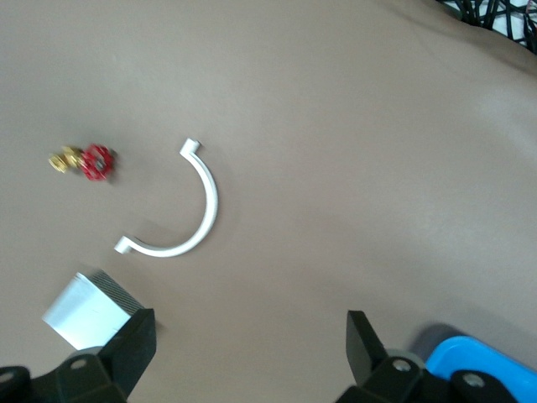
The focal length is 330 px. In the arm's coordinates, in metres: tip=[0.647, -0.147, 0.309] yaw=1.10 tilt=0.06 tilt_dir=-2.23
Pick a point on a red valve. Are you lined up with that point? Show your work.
Red valve: at (96, 162)
Going straight down, the gripper lands at: (278, 231)
Gap right in the image ≈ -0.249 m
Gap up in the image ≈ 0.106 m
Image right, in the arm's axes = (cos(yaw), sin(yaw)) = (cos(1.10), sin(1.10)) = (0.454, 0.891)
Image up, in the arm's axes = (-sin(yaw), cos(yaw)) = (-0.891, 0.454)
Move = gap right × image right + gap up × image up = -0.249 × (0.454, 0.891) + 0.106 × (-0.891, 0.454) = (-0.207, -0.174) m
Target = tip + move = (0.647, -0.147) + (-0.207, -0.174) = (0.440, -0.321) m
Length of the move = √((-0.207)² + (-0.174)²) = 0.270 m
Lined up (within 0.02 m)? 0.270 ≥ 0.02, so no
